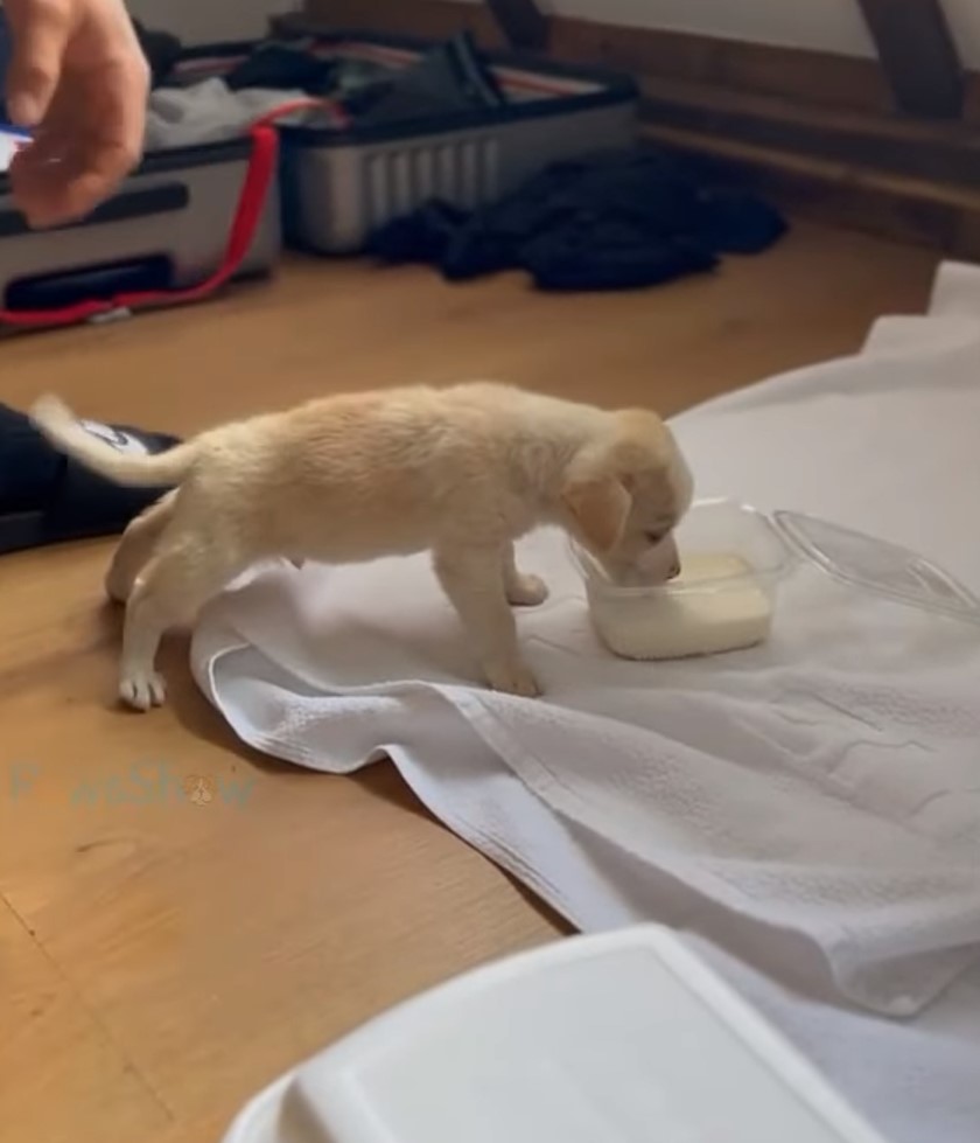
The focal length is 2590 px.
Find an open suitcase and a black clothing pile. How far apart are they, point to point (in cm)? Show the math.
Open suitcase: at (436, 144), depth ≈ 341.9 cm
Black clothing pile: at (589, 225), depth ≈ 332.1 cm
Offset across the image ≈ 23.2 cm
Depth offset = 341.9 - 332.1 = 9.8 cm
Total distance = √(offset across the image² + depth offset²) = √(23.2² + 9.8²) = 25.2 cm
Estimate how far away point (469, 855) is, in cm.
221.7
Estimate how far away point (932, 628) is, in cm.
238.0
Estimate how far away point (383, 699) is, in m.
2.309
